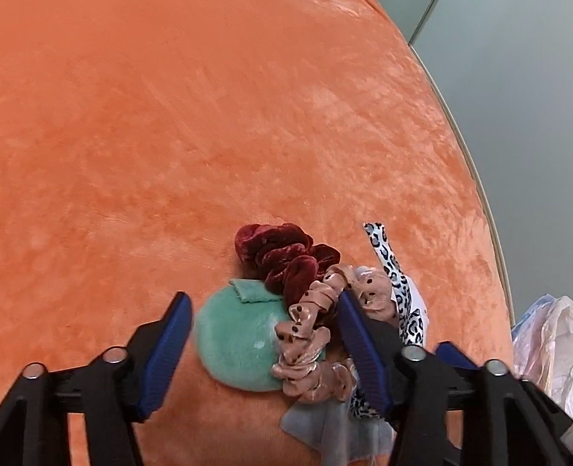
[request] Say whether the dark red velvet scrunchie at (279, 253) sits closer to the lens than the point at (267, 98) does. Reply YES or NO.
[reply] YES
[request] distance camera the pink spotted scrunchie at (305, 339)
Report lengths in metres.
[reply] 0.123 metres
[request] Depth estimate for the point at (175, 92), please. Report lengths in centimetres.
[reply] 23.0 centimetres
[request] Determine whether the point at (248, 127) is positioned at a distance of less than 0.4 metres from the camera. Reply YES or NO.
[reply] YES
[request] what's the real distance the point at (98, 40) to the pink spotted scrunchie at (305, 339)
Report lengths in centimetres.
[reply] 34.3 centimetres
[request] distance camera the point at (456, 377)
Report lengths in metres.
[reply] 0.075 metres
